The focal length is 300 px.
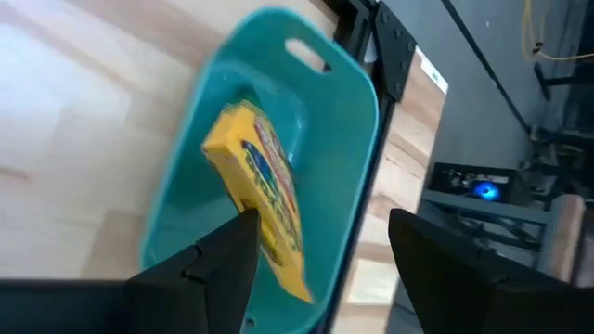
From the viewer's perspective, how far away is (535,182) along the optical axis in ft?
10.419

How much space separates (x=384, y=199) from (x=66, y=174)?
0.858 ft

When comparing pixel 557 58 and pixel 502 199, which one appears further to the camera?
pixel 557 58

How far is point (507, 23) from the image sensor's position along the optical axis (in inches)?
99.61

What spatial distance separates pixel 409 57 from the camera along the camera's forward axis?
0.267 metres

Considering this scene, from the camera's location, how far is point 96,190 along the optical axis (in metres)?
0.150

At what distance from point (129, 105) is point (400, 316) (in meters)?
1.935

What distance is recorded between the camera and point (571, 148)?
3091mm

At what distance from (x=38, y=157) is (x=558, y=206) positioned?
144.8 centimetres

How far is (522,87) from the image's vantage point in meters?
2.918

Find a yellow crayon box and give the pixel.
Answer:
[260, 200]

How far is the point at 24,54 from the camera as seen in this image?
0.420 ft

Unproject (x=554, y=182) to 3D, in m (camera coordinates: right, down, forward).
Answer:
(2.635, 0.140, 3.063)

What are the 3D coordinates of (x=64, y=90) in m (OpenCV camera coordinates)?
(-0.107, -0.036, 0.137)

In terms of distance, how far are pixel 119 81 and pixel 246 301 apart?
0.420 feet

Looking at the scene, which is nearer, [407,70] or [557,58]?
[407,70]

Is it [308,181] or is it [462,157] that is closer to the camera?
[308,181]

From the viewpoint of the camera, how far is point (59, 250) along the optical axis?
0.143 m
